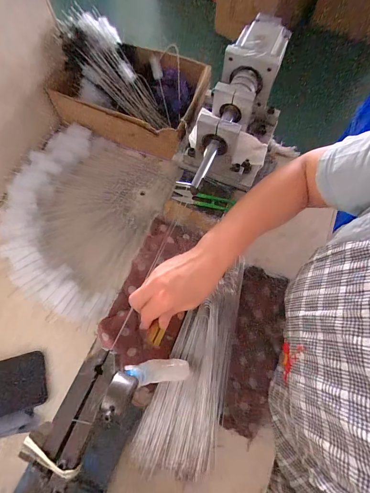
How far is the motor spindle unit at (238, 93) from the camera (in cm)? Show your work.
Edges: (272, 16), (216, 181)
Actual span ≈ 28.7 cm
Span in pixels = √((272 - 216)² + (181 - 16)²) = 174 px
Focal length ≈ 270 px
Depth = focal length · actual span / span in pixels = 270 · 28.7 / 174 = 44.5 cm
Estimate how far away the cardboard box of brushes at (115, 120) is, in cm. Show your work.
Edges: (55, 74), (194, 122)
Actual span ≈ 28.7 cm
Span in pixels = √((194 - 55)² + (122 - 74)²) = 147 px
Depth = focal length · actual span / span in pixels = 270 · 28.7 / 147 = 52.7 cm
